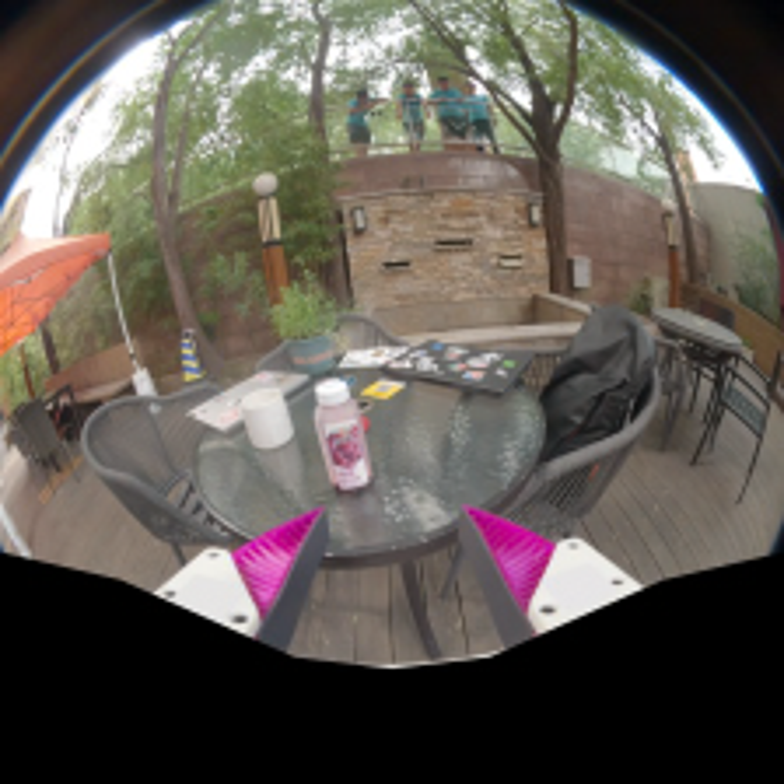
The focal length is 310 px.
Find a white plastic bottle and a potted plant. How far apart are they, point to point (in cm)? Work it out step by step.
White plastic bottle: at (337, 421), depth ≈ 39.1 cm
Potted plant: at (306, 316), depth ≈ 85.8 cm
Gap across the image ≈ 31.7 cm
Depth gap = 85.8 - 39.1 = 46.7 cm
Distance = √(gap across the image² + depth gap²) = √(31.7² + 46.7²) = 56.4 cm
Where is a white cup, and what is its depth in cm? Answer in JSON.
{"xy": [264, 411], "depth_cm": 53.1}
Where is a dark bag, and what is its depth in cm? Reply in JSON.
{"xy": [600, 379], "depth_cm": 59.7}
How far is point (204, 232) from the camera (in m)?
2.738
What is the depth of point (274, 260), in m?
2.539
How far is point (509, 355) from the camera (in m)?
0.799
